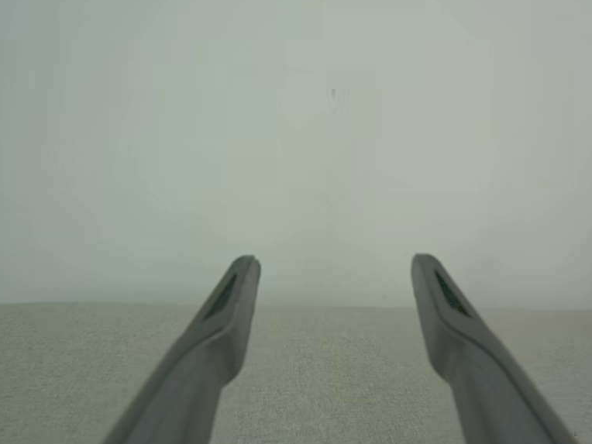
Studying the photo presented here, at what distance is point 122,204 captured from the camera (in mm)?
516

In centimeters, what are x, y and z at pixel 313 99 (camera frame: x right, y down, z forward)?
(2.2, -15.9, 49.2)

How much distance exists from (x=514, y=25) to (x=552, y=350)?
403 millimetres

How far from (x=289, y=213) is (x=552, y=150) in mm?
398

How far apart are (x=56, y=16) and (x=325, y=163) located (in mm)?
348

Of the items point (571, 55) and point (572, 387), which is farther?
point (571, 55)

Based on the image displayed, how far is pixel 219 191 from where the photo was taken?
0.524m

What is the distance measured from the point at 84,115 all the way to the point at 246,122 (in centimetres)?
19.0

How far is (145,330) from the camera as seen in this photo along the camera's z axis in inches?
14.88

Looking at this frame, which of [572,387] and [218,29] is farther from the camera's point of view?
[218,29]

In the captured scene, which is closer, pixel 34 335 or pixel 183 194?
pixel 34 335

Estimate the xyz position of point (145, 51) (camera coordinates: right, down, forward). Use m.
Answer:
(-0.175, -0.199, 0.449)

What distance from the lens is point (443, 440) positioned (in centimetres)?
26.6

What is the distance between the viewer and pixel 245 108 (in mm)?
489

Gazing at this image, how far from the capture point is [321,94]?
49.0 centimetres

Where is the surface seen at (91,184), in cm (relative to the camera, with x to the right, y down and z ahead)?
(-25.9, -4.9, 50.1)

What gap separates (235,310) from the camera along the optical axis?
8.3 centimetres

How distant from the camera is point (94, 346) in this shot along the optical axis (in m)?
0.352

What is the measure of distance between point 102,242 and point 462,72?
533 millimetres

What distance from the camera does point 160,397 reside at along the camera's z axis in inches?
2.57

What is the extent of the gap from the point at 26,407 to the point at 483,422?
0.333 metres
